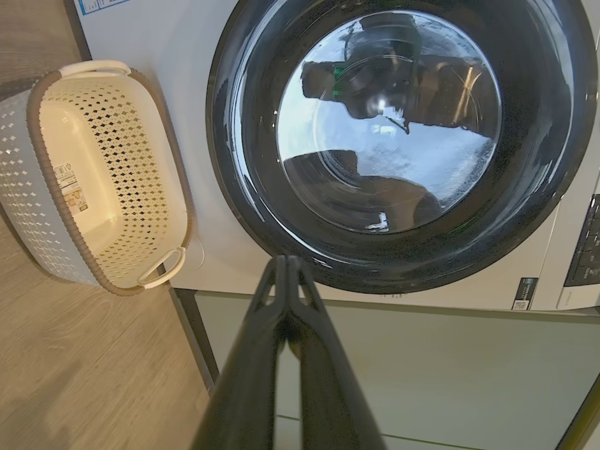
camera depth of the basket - 51.0 cm.
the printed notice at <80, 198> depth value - 50.5 cm.
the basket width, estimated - 24.8 cm.
